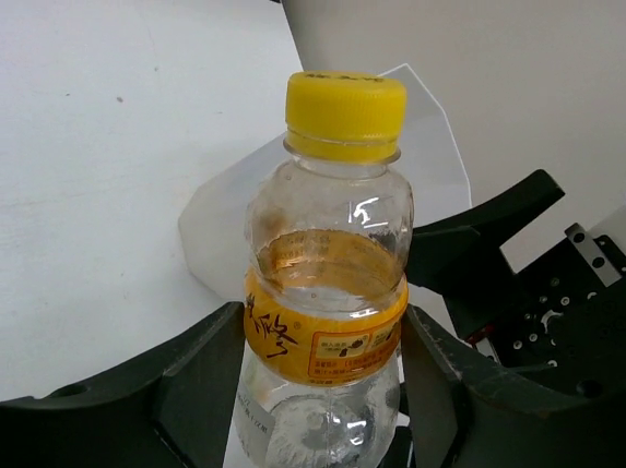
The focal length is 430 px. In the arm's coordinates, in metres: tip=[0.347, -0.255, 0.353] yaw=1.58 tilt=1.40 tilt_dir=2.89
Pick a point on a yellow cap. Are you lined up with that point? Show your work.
Yellow cap: pixel (344, 117)
Going straight down, the gripper lands at: (322, 314)
Offset right in the picture ≈ -0.044 m (measured in the arm's xy plane; from this camera angle, the point appears right of the landing spot)
Offset up in the picture ≈ 0.035 m
Picture right, in the arm's axes = (cos(yaw), sin(yaw)) = (cos(1.58), sin(1.58)) = (-0.009, 1.000)
Picture up, in the arm's axes = (-sin(yaw), cos(yaw)) = (-1.000, -0.009)
Move = offset right * picture right + offset up * picture up = -0.044 * (-0.009, 1.000) + 0.035 * (-1.000, -0.009) = (-0.035, -0.044) m
New position = tip + move = (0.347, -0.255) + (-0.035, -0.044) = (0.312, -0.299) m
Distance to move = sqrt((-0.035)^2 + (-0.044)^2) = 0.056 m
Lined up (within 0.02 m)? 0.056 >= 0.02, so no
